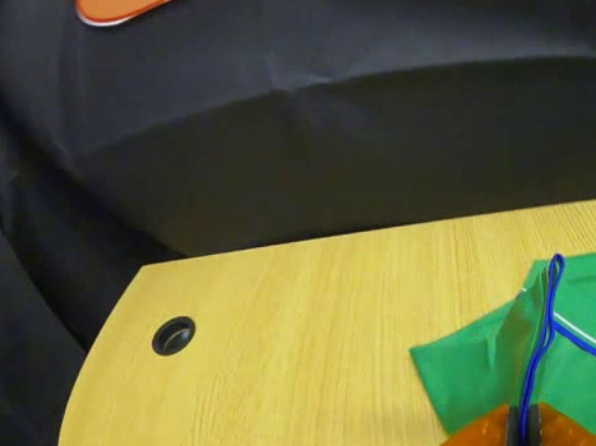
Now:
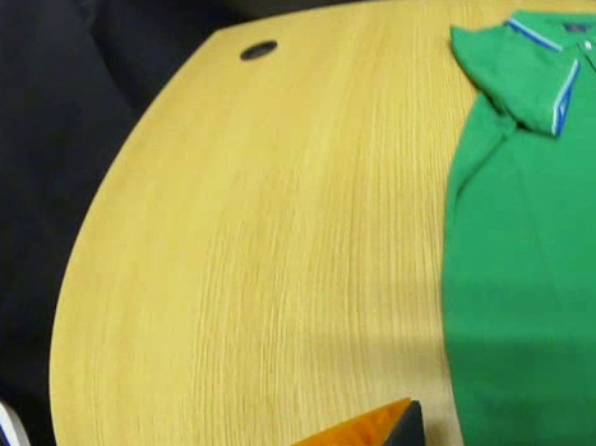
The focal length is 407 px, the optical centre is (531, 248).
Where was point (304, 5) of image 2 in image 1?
[231, 238]
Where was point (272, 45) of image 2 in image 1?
[189, 327]
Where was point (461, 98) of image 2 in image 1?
out of view
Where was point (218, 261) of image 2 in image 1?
out of view
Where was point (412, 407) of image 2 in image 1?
out of view
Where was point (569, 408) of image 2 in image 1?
out of view
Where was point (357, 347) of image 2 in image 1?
out of view
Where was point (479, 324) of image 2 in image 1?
out of view
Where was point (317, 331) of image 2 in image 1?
out of view
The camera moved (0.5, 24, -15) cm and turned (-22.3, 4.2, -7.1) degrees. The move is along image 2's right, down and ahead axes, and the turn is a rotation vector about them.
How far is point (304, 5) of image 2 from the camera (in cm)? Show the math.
Match in image 1: (231, 238)
Lens distortion: too large to triangulate
Depth ≈ 45.1 cm
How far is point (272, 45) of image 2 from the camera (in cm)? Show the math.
Match in image 1: (189, 327)
Lens distortion: too large to triangulate
Depth ≈ 39.5 cm
